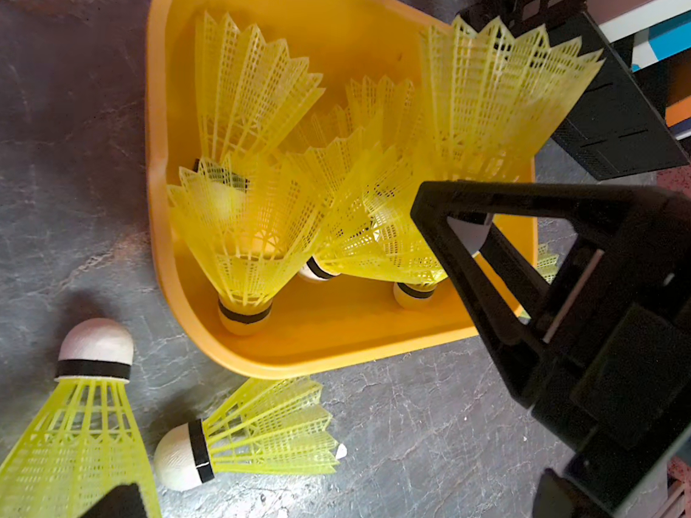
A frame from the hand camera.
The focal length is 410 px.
How wide is the yellow-green shuttlecock at x=258, y=91 from the gripper's point of view? A rough figure will do. Tell me briefly.
To fit around the yellow-green shuttlecock at x=258, y=91, the fingers should spread 55 millimetres.

